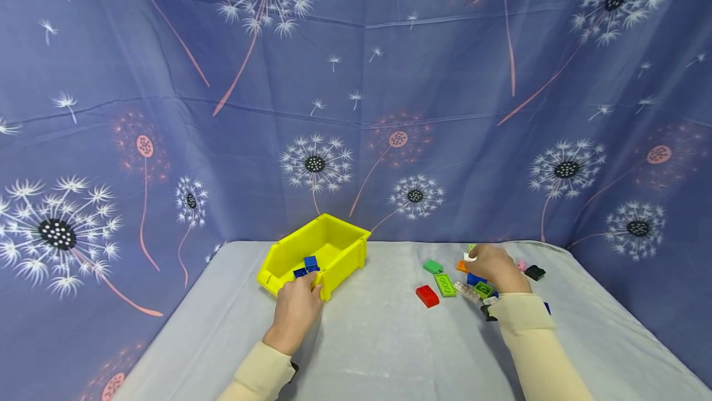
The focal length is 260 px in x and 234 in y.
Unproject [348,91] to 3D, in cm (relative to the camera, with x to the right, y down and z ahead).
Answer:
(-0.2, -25.3, 53.8)

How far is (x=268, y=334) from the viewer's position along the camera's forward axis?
1.364 ft

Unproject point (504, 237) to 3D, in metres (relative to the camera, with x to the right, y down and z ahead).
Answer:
(0.468, 0.123, 0.779)

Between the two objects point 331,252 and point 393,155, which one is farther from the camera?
point 331,252

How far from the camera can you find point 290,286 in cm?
46.7

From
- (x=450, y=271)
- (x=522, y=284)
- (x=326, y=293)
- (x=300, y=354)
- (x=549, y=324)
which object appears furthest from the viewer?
(x=450, y=271)

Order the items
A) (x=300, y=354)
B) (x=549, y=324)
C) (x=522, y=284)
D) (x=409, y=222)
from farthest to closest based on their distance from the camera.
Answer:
(x=409, y=222), (x=300, y=354), (x=522, y=284), (x=549, y=324)

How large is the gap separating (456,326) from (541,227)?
0.45 meters

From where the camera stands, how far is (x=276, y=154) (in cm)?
62.3

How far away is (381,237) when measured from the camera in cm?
78.3

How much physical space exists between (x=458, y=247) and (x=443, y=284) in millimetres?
178

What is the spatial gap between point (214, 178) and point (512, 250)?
864mm

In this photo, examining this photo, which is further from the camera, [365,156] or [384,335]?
[365,156]

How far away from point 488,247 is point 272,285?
0.48m

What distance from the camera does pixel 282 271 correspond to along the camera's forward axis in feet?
2.09

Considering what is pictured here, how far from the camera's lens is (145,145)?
47.1cm

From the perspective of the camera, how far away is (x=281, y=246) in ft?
2.04

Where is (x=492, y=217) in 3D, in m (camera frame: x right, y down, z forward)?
(0.410, 0.051, 0.739)

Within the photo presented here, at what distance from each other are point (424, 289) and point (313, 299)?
0.925 feet

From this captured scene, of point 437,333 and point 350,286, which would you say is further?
point 350,286

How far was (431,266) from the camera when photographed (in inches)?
26.72

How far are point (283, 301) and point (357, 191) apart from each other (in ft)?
1.17

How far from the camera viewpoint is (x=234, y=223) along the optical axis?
2.529 ft
